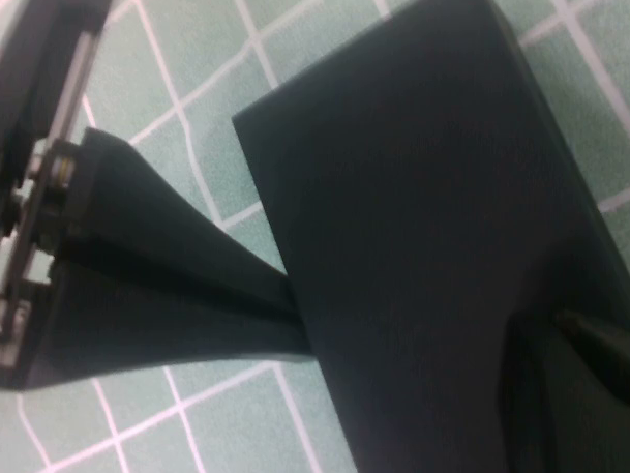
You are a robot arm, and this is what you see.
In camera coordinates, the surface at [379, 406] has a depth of 6.1 inches.
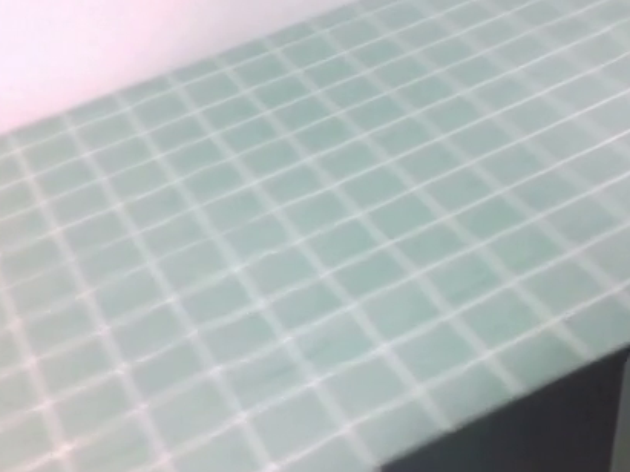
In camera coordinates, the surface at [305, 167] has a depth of 27.1 inches.
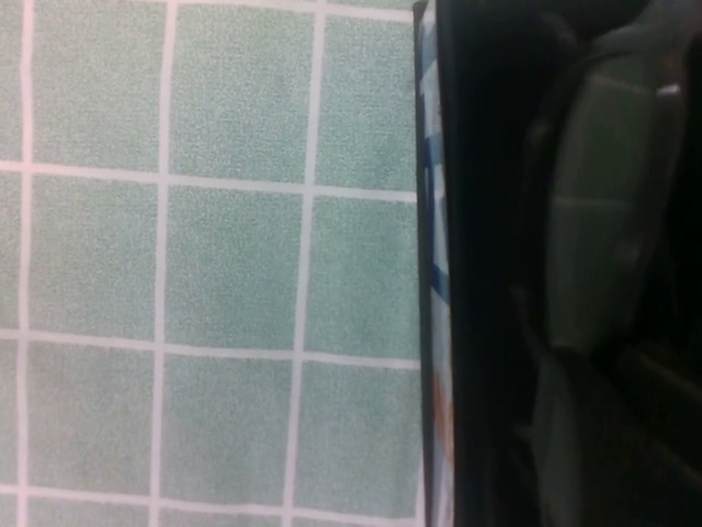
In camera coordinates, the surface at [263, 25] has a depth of 7.4 inches.
